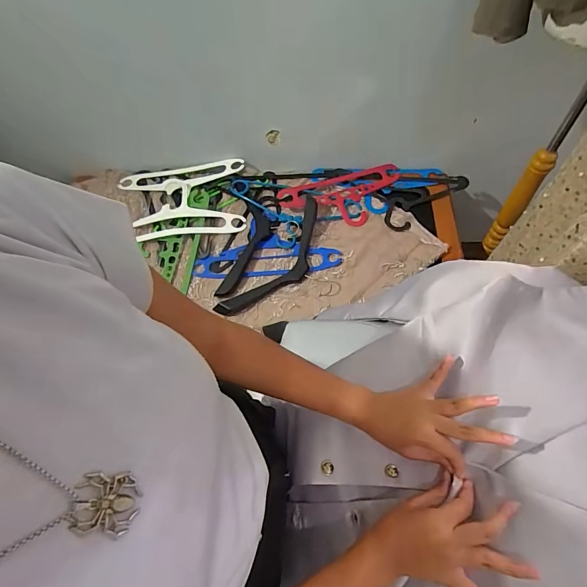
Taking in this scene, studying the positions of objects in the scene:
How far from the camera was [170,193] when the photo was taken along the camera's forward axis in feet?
3.65

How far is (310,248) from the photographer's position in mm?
996

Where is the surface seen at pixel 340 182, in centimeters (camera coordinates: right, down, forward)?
(13.9, -33.1, 110.1)

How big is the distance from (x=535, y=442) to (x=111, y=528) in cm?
40.3

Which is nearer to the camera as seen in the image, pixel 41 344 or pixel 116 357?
pixel 41 344

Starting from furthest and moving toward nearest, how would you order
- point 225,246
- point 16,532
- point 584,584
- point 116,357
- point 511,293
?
1. point 225,246
2. point 511,293
3. point 584,584
4. point 116,357
5. point 16,532

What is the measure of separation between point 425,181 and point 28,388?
3.695 ft

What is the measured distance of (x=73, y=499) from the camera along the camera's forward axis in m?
0.18

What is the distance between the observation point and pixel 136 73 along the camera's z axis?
786 millimetres

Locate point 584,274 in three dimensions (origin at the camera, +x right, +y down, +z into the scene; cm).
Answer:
(38.0, -2.5, 48.0)

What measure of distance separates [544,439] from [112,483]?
0.41 metres

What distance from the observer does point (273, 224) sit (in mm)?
1032

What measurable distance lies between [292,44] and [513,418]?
75.5 cm

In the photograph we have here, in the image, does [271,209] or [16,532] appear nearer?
[16,532]

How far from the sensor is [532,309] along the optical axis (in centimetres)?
44.0

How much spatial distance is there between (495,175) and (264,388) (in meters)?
1.02

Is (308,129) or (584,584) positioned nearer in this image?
(584,584)

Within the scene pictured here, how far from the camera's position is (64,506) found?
0.571ft

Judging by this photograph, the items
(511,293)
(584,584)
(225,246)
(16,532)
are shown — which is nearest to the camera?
(16,532)

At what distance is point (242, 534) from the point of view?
0.964 feet

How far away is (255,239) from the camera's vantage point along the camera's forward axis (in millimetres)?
1017

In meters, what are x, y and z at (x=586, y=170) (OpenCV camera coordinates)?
(0.399, -0.167, 0.501)

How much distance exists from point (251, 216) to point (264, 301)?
274mm
